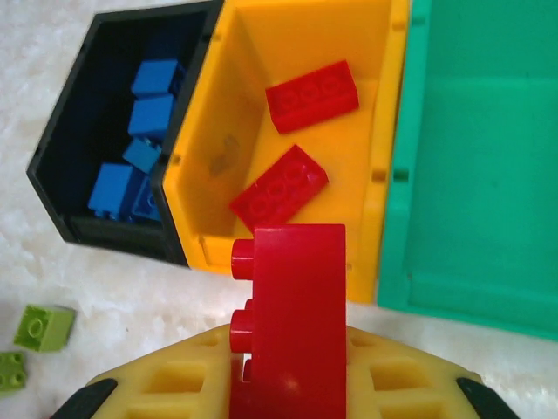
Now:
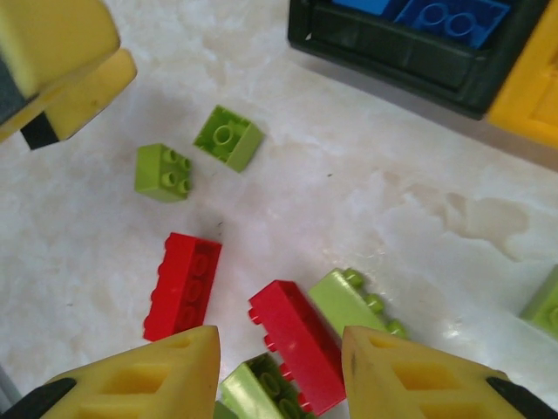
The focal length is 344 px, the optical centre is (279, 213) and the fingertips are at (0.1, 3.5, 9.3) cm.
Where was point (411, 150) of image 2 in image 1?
[175, 292]
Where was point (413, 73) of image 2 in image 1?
[142, 248]
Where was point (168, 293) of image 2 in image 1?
out of view
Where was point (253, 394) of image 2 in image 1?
out of view
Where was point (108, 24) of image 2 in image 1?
out of view
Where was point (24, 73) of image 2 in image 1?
out of view
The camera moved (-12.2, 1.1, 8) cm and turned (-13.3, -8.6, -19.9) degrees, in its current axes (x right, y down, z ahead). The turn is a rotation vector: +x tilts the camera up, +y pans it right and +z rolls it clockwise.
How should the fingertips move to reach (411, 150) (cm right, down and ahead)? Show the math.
Same point in image 1: (175, 292)
Lens distortion: small
With the camera's turn undone = (175, 292) rotated by (13.3, 8.6, 19.9) degrees = (224, 182)
Shift in x = 224 - 411 = -187 px
Pixels from centre = 224 - 279 = -55 px
Depth = (focal length · move right - pixels from centre · move ahead) / shift = (344 · (-12.2) - (-55) · 8) / (-187) = (-4196.8 - (-440)) / (-187) = -3756.8 / (-187) = 20.1 cm
Right of the camera = (x - centre x) · depth / focal length = (411 - 279) · 20.1 / 344 = 7.7 cm
Down from the camera = (y - centre y) · depth / focal length = (150 - 213) · 20.1 / 344 = -3.7 cm
Offset = (right, down, depth) - fingertips = (7.7, -3.7, 20.1) - (0.1, 3.5, 9.3) = (7.6, -7.2, 10.8) cm
Between the fingers? no
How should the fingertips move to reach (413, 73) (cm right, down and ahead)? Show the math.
Same point in image 1: (142, 248)
Lens distortion: small
With the camera's turn undone = (142, 248) rotated by (13.3, 8.6, 19.9) degrees = (206, 131)
Shift in x = 206 - 413 = -207 px
Pixels from centre = 206 - 279 = -73 px
Depth = (focal length · move right - pixels from centre · move ahead) / shift = (344 · (-12.2) - (-73) · 8) / (-207) = (-4196.8 - (-584)) / (-207) = -3612.8 / (-207) = 17.5 cm
Right of the camera = (x - centre x) · depth / focal length = (413 - 279) · 17.5 / 344 = 6.8 cm
Down from the camera = (y - centre y) · depth / focal length = (73 - 213) · 17.5 / 344 = -7.1 cm
Offset = (right, down, depth) - fingertips = (6.8, -7.1, 17.5) - (0.1, 3.5, 9.3) = (6.7, -10.6, 8.2) cm
Between the fingers? no
